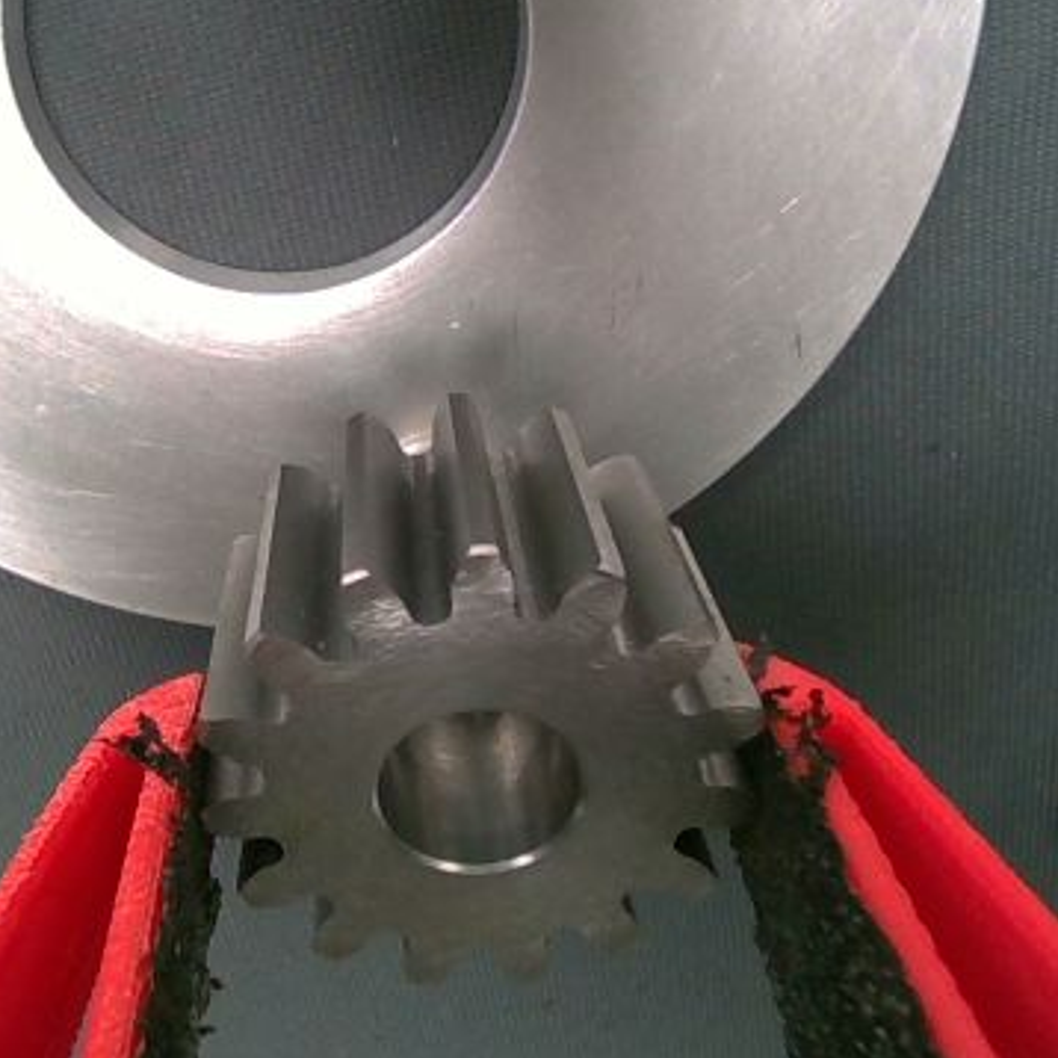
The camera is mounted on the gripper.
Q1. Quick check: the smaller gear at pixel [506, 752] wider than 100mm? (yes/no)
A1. no

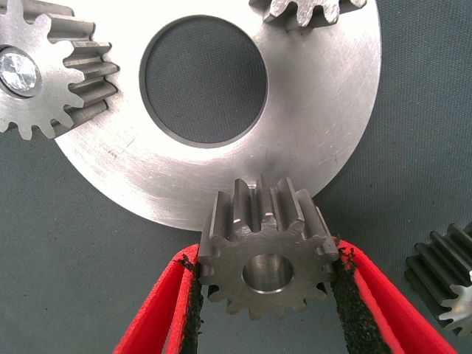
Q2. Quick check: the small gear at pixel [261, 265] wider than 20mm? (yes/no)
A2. yes

